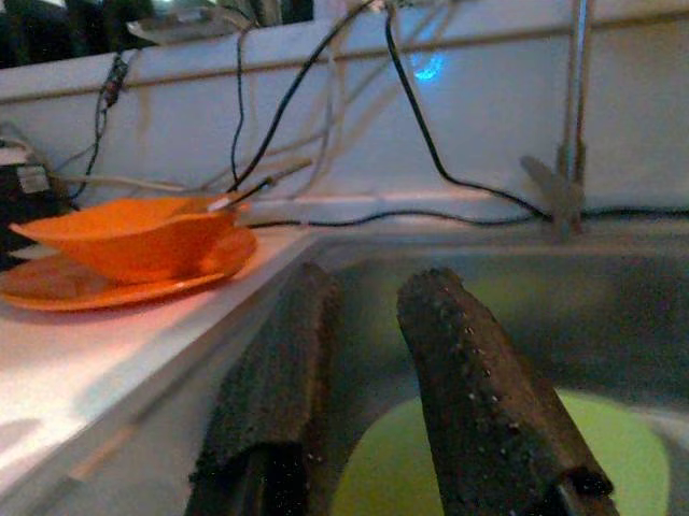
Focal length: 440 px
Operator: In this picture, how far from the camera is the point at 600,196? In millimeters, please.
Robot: about 469 mm
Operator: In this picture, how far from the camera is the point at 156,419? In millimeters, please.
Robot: about 194 mm
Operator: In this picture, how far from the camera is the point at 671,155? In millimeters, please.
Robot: about 440 mm
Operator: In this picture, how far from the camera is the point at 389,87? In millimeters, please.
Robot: about 468 mm
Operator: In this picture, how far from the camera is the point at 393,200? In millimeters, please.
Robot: about 520 mm
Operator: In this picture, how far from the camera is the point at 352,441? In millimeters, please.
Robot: about 387 mm
